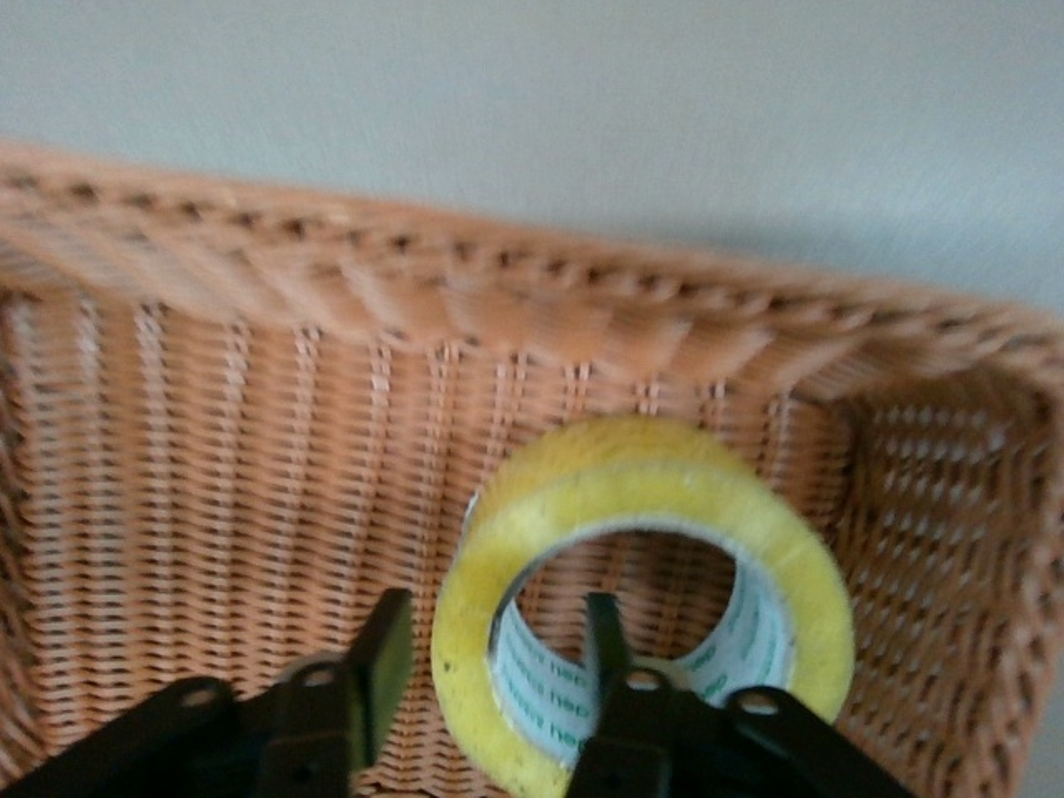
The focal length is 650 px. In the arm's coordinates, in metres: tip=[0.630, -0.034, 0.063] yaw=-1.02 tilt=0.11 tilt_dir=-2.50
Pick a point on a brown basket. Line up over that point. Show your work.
Brown basket: at (268, 386)
Going straight down, the gripper lands at: (498, 634)
Offset right in the image ≈ -0.075 m
Offset up in the image ≈ 0.060 m
Image right, in the arm's axes = (cos(yaw), sin(yaw)) = (cos(-1.02), sin(-1.02)) = (0.523, -0.852)
Image up, in the arm's axes = (-sin(yaw), cos(yaw)) = (0.852, 0.523)
Move = offset right × image right + offset up × image up = -0.075 × (0.523, -0.852) + 0.060 × (0.852, 0.523) = (0.012, 0.095) m
Target = tip + move = (0.630, -0.034) + (0.012, 0.095) = (0.642, 0.061) m
Length of the move = √(0.012² + 0.095²) = 0.096 m
Already lined up (within 0.02 m)? 0.096 ≥ 0.02, so no
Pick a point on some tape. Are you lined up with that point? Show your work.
Tape: at (519, 707)
Going straight down, the gripper lands at: (498, 634)
Offset right in the image ≈ 0.005 m
Offset up in the image ≈ -0.029 m
Image right, in the arm's axes = (cos(yaw), sin(yaw)) = (cos(-1.02), sin(-1.02)) = (0.523, -0.852)
Image up, in the arm's axes = (-sin(yaw), cos(yaw)) = (0.852, 0.523)
Move = offset right × image right + offset up × image up = 0.005 × (0.523, -0.852) + (-0.029) × (0.852, 0.523) = (-0.022, -0.019) m
Target = tip + move = (0.630, -0.034) + (-0.022, -0.019) = (0.608, -0.053) m
Length of the move = √((-0.022)² + (-0.019)²) = 0.029 m
Lined up (within 0.02 m)? 0.029 ≥ 0.02, so no
